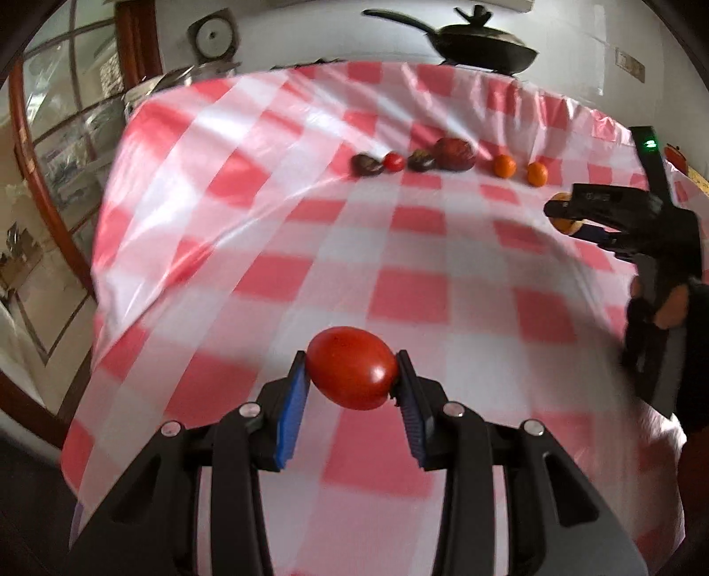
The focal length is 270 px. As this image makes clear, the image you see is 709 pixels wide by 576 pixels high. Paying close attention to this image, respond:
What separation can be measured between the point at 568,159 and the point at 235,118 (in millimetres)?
499

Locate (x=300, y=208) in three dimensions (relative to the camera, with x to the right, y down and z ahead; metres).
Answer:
(-0.061, -0.096, 0.300)

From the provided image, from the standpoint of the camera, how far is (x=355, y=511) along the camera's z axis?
0.103 metres

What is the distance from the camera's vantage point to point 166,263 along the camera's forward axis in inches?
8.01

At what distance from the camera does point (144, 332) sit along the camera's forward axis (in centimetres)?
18.1

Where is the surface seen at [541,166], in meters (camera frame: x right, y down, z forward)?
(0.302, -0.202, 0.329)

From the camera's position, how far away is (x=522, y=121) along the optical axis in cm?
30.5

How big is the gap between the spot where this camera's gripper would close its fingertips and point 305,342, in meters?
0.055

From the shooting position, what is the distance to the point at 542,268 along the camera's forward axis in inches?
8.50

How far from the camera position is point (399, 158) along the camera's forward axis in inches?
13.75

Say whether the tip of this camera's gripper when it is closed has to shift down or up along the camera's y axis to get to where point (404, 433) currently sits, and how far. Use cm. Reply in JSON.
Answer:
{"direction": "down", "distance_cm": 4.1}

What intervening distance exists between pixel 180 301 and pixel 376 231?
0.194 metres

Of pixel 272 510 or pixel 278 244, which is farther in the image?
pixel 278 244

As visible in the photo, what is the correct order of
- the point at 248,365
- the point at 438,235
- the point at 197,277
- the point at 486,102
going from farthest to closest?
the point at 486,102, the point at 438,235, the point at 197,277, the point at 248,365

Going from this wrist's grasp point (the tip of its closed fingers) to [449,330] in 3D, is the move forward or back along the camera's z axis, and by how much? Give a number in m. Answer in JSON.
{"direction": "forward", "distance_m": 0.046}

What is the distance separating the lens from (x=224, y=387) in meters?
0.153

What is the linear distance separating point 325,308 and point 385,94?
1.192 feet

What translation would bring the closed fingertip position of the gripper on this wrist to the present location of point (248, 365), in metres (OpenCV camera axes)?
(-0.068, 0.013, 0.034)

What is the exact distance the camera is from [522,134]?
0.321m

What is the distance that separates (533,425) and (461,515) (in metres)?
0.042

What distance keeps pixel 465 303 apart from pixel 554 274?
0.369ft

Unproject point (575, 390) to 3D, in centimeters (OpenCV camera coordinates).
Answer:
(15.2, 6.8, 13.2)

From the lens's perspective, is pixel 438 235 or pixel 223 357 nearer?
pixel 223 357

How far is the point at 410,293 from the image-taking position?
0.662 ft

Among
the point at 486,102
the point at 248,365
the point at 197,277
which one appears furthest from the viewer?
the point at 486,102

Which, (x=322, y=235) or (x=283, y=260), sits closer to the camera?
(x=283, y=260)

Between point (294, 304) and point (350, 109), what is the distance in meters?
0.358
